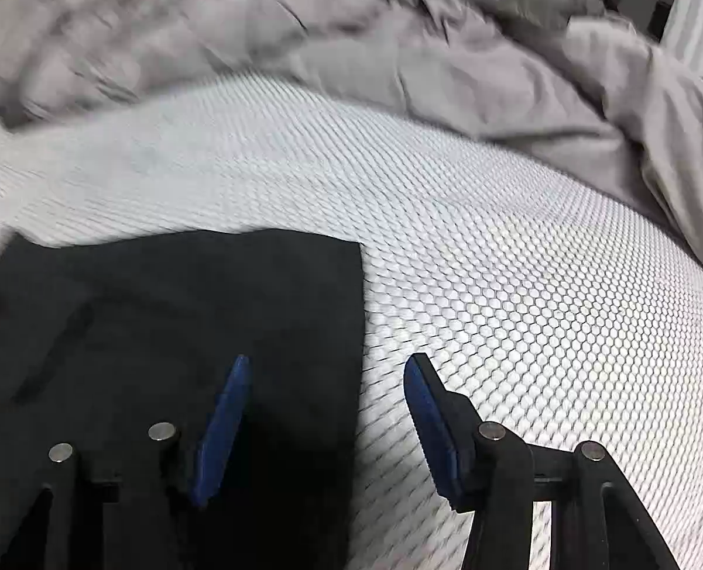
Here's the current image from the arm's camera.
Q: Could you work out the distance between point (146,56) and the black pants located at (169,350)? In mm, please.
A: about 501 mm
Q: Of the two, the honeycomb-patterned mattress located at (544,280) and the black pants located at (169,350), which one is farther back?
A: the honeycomb-patterned mattress
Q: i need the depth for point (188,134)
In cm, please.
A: about 34 cm
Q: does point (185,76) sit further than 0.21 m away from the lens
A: yes
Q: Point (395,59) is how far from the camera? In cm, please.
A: about 40 cm
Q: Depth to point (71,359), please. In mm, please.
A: about 146 mm
